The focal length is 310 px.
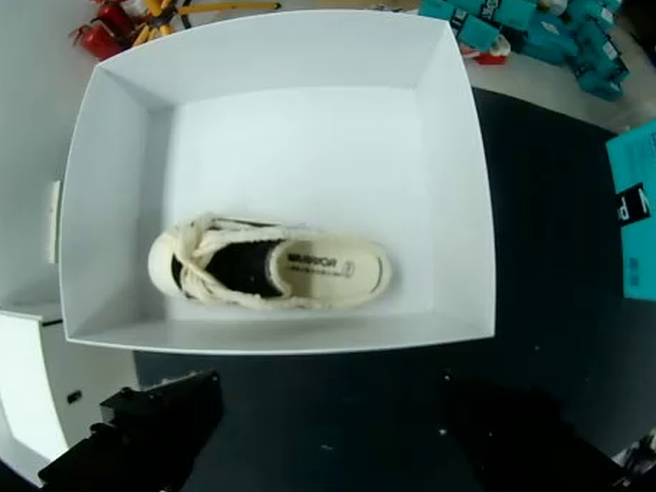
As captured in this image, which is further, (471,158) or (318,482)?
(318,482)

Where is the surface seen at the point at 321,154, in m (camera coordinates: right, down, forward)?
(-0.008, -0.108, 0.349)

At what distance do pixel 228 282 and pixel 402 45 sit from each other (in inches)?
12.18

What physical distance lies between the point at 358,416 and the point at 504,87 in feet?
5.063

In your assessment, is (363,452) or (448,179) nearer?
(448,179)

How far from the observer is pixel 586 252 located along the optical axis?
0.347 m

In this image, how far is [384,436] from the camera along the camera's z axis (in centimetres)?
32.7

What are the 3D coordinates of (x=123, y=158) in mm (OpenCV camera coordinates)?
(-252, -113, 303)

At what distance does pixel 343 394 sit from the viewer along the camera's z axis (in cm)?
33.2

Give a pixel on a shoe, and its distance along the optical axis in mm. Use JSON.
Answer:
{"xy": [271, 268], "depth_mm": 261}

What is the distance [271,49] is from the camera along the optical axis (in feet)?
0.901

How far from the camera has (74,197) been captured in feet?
0.733

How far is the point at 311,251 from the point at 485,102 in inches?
12.92

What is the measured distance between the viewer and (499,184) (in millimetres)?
353

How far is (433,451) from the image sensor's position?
12.77 inches

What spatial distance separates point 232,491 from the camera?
1.047 feet

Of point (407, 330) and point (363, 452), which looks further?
point (363, 452)

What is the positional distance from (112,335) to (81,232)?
4.38 inches
